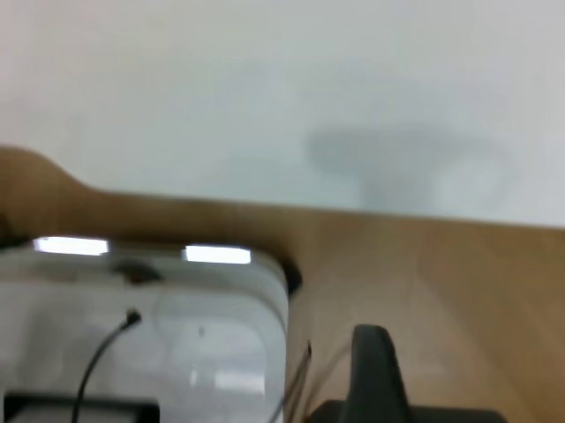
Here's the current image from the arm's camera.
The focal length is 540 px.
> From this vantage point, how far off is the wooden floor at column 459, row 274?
39.5cm
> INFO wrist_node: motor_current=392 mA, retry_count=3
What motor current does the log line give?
The log line gives a motor current of 392 mA.
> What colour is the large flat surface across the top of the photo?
White or pale grey
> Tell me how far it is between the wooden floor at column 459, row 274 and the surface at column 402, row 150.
10.1cm
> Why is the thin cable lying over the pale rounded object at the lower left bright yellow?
The cable over the pale rounded object isn't yellow; it is dark.
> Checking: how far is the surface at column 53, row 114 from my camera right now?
38.7cm
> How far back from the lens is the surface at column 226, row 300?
36.5cm
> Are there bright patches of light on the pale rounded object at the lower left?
Yes, bright white patches show on the pale rounded object.
